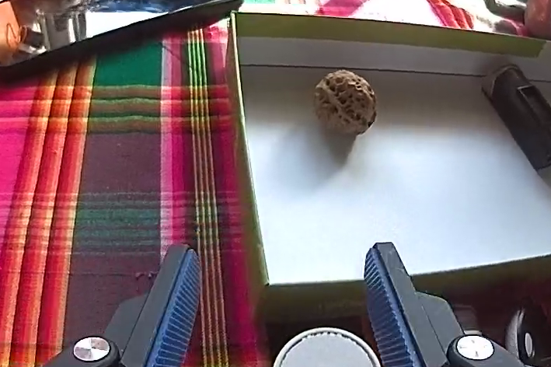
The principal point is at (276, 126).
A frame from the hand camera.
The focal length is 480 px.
Camera-frame coordinates of the dark phone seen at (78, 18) (x forward, y right, z down), in centimeters?
Answer:
25.5, -11.6, -6.7
in camera coordinates (x forward, y right, z down), what is the position of the walnut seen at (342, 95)? use centimeters.
Answer:
22.0, 2.9, -1.8
